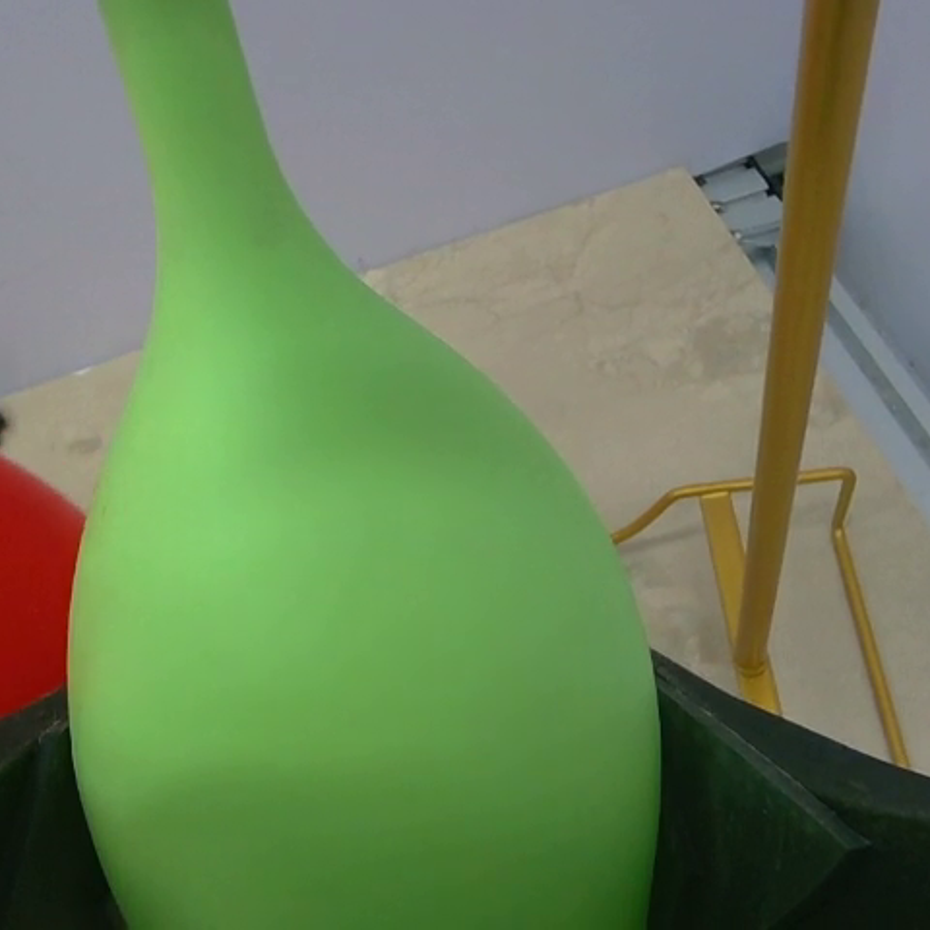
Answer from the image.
- Which way must you shift to be aligned with the gold rack post near (806,291): left or right?
Options: right | left
- right
- how much further does the gripper need to advance to be level with the gold rack post near (806,291)
Options: 9.9 cm | 5.5 cm
- 5.5 cm
